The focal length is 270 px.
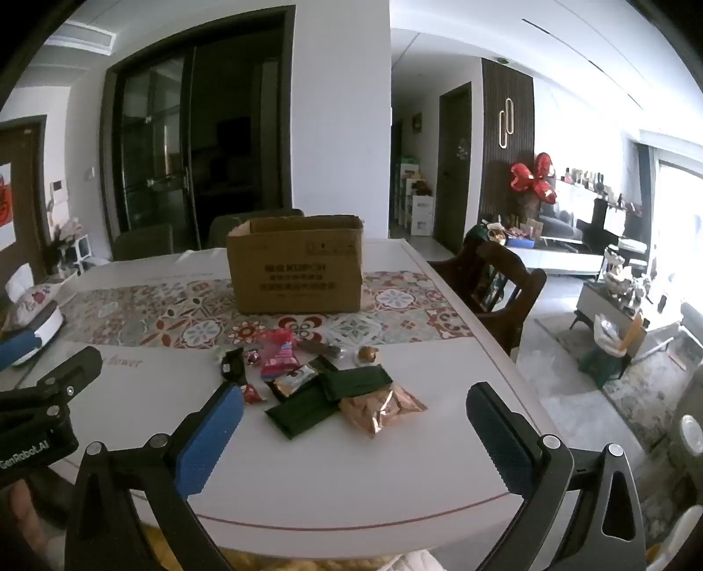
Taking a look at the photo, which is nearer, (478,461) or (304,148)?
(478,461)

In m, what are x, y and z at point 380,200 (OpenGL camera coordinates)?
(0.151, 0.631, -1.582)

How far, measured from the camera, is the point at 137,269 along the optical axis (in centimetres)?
73.3

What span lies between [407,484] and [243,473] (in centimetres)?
15.9

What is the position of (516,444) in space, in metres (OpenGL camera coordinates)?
(0.049, -0.043, -0.064)

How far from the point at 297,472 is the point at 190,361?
9.83 inches

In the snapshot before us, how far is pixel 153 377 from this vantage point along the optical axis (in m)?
0.312

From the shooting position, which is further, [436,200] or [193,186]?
[436,200]

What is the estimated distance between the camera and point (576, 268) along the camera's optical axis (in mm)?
2357

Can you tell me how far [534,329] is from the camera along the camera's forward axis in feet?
5.549

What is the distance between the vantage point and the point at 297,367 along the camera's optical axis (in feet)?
1.137

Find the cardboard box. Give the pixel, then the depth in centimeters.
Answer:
(297, 268), 43.3 centimeters

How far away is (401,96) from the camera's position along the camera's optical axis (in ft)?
10.967

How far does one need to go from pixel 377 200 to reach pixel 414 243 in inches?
76.70

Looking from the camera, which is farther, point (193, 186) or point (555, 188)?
point (555, 188)

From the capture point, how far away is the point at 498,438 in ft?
0.245

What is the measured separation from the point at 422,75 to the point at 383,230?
8.760 ft

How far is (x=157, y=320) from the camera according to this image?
17.66 inches
